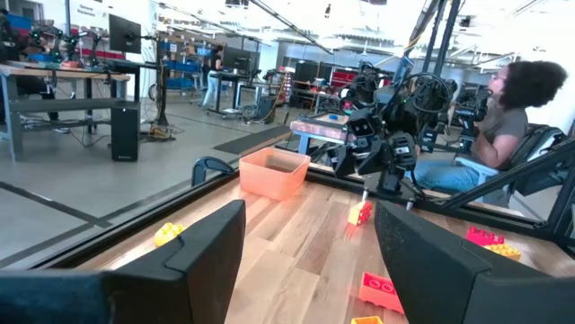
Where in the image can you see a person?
(516, 117)

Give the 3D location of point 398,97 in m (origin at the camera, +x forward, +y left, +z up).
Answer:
(0.572, -0.215, 0.132)

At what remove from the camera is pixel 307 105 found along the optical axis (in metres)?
4.994

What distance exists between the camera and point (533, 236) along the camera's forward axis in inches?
25.60

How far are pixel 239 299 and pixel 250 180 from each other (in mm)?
326

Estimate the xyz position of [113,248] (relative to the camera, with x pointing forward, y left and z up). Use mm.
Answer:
(398, 242, -116)

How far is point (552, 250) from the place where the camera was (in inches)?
23.53

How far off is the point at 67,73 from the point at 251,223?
3.151 m

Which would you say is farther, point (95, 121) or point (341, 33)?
point (341, 33)

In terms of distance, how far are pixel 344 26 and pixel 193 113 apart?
316.4 centimetres

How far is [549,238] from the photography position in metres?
0.640

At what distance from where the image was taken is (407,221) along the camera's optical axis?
8.7cm

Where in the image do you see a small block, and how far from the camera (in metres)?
(360,213), 0.587 metres

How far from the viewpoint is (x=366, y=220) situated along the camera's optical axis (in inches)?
23.90

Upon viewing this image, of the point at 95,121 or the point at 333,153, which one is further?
the point at 95,121

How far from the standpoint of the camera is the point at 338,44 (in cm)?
457.3

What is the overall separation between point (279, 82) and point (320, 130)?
3.403 metres

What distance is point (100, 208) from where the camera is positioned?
87.29 inches
